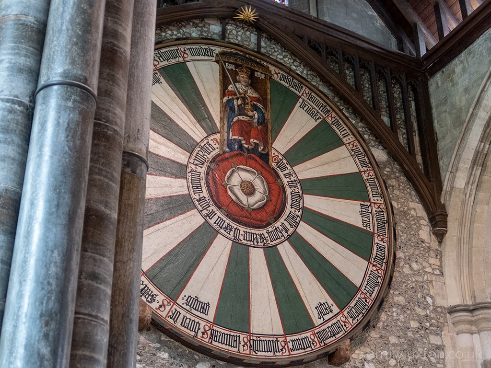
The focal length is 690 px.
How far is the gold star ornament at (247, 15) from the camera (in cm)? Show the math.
Edges: (233, 16), (258, 16)
Physical size ≈ 23.0 cm
Size in pixels = 258 − 233 = 25 px
Depth = focal length × physical size / size in pixels = 690 × 23.0 / 25 = 634.8 cm
